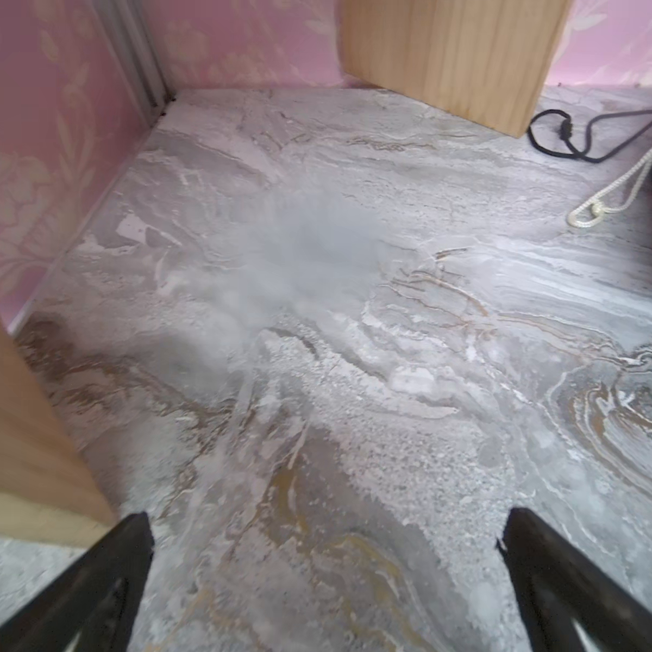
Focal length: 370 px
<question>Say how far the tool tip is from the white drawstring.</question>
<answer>Approx. 27.2 cm</answer>
